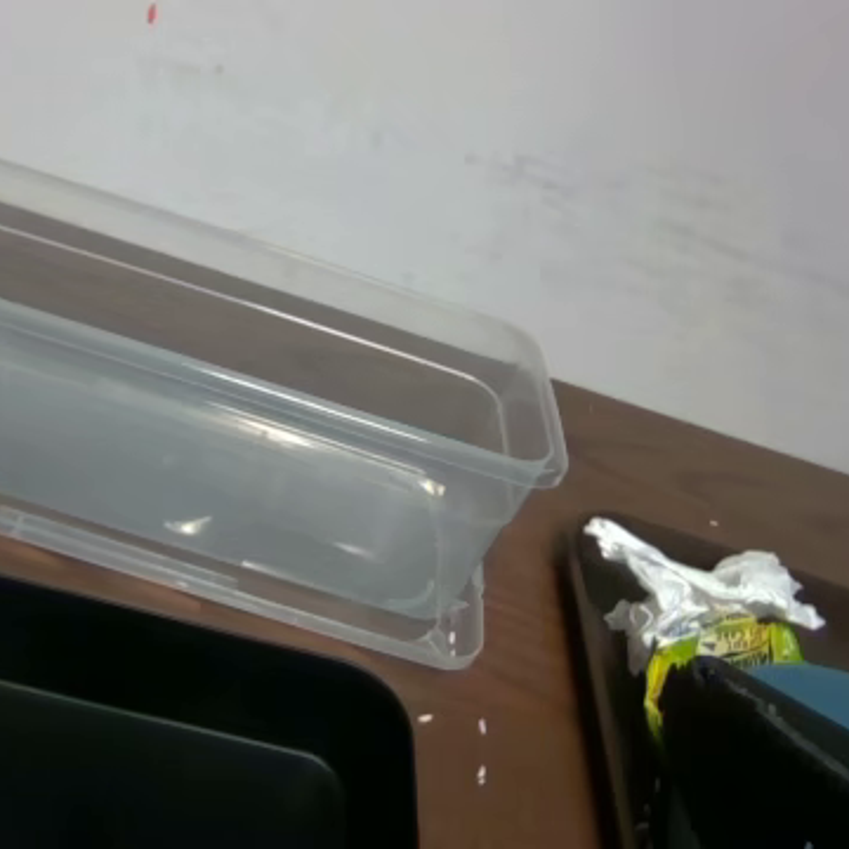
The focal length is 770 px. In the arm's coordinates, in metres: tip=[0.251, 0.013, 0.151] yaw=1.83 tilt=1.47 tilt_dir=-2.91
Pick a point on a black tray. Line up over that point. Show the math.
Black tray: at (175, 734)
Spot straight below the gripper: below the picture
Gap right in the picture ≈ -0.003 m
Gap up in the picture ≈ 0.104 m
Picture right, in the arm's axes = (cos(yaw), sin(yaw)) = (cos(1.83), sin(1.83)) = (-0.256, 0.967)
Picture up, in the arm's axes = (-sin(yaw), cos(yaw)) = (-0.967, -0.256)
Move = gap right × picture right + gap up × picture up = -0.003 × (-0.256, 0.967) + 0.104 × (-0.967, -0.256) = (-0.100, -0.030) m
Target = tip + move = (0.251, 0.013) + (-0.100, -0.030) = (0.151, -0.017) m
Distance to move = √((-0.100)² + (-0.030)²) = 0.104 m
Lined up before the move (within 0.02 m)? 0.104 ≥ 0.02, so no
